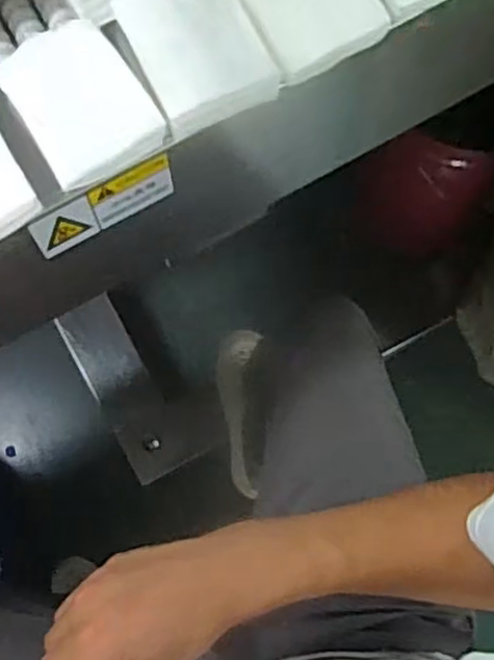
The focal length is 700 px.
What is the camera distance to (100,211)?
492mm

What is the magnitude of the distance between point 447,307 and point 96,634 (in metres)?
1.044

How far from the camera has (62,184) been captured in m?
0.455

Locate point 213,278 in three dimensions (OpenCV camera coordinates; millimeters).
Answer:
(-58, -80, 1213)

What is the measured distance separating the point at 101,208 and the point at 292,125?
19.86 inches

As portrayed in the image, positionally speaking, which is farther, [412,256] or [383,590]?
[412,256]

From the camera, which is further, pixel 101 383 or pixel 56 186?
pixel 101 383

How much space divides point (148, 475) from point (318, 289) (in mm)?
434

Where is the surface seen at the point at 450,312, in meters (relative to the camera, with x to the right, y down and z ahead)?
(0.361, -0.022, 1.299)

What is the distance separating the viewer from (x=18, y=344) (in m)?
1.353

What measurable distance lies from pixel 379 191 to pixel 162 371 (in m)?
0.462

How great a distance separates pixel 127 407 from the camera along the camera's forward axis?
47.54 inches

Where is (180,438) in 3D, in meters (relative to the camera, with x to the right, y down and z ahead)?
(-0.118, 0.194, 1.218)

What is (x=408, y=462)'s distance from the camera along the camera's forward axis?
665 mm

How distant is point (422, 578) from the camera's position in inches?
15.95

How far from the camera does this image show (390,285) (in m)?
1.285

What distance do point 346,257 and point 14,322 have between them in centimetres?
63.6

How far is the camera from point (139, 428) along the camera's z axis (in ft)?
3.954

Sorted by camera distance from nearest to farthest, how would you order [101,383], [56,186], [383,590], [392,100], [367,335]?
1. [383,590]
2. [56,186]
3. [367,335]
4. [392,100]
5. [101,383]

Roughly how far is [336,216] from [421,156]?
0.514ft

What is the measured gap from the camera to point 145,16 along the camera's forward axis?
0.470 meters

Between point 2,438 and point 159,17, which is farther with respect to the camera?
point 2,438

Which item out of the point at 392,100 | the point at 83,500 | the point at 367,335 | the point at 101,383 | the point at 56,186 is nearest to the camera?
the point at 56,186
